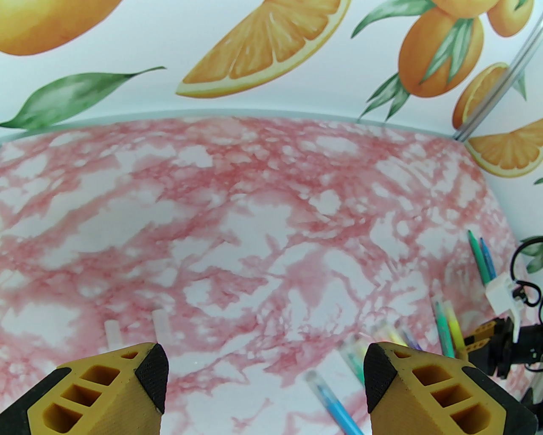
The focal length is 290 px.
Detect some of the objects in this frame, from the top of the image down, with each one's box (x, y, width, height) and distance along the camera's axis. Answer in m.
green marker: [467, 230, 24, 56]; 0.411 m
blue marker: [480, 237, 17, 43]; 0.436 m
yellow marker: [443, 301, 22, 49]; 0.326 m
white translucent marker cap: [152, 309, 22, 36]; 0.243 m
white translucent marker cap: [104, 320, 19, 31]; 0.232 m
blue marker: [396, 320, 27, 30]; 0.321 m
green marker: [339, 342, 26, 44]; 0.286 m
blue marker: [305, 370, 59, 65]; 0.261 m
white translucent marker cap: [305, 370, 33, 37]; 0.263 m

